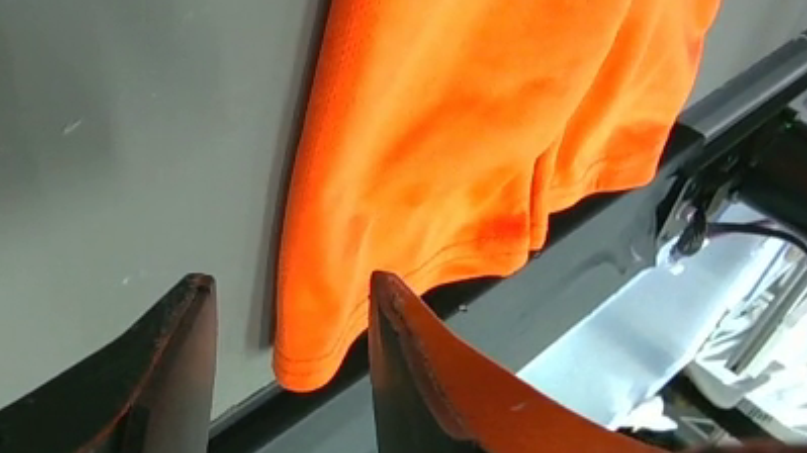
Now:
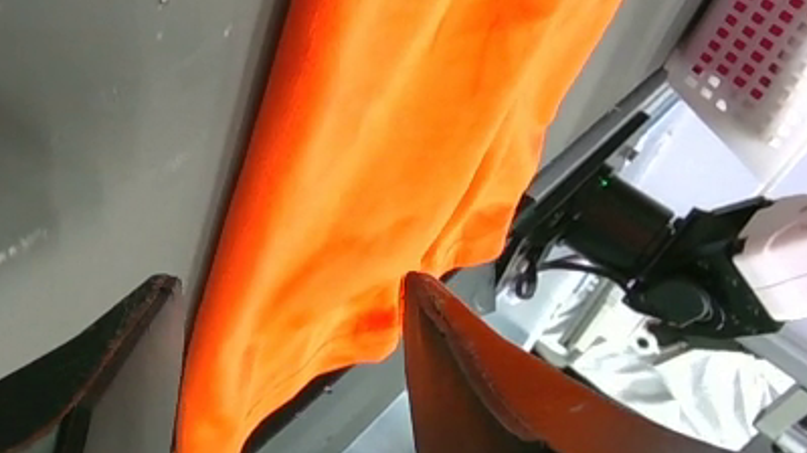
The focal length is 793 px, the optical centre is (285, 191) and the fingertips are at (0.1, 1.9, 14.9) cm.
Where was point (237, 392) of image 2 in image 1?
[342, 262]
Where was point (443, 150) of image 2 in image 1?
out of view
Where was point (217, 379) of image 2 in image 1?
[320, 231]
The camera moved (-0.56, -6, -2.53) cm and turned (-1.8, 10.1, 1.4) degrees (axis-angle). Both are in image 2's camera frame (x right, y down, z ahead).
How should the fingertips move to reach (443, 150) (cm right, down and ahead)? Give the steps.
Match in image 1: out of view, so can't triangulate
Estimated depth ≈ 25.1 cm
Right of the camera = (x - centre x) · depth / focal length = (443 - 285) · 25.1 / 793 = 5.0 cm
Down from the camera = (y - centre y) · depth / focal length = (150 - 191) · 25.1 / 793 = -1.3 cm
Offset = (right, down, depth) - fingertips = (5.0, -1.3, 25.1) - (0.1, 1.9, 14.9) = (4.9, -3.2, 10.2) cm
Between the fingers? no
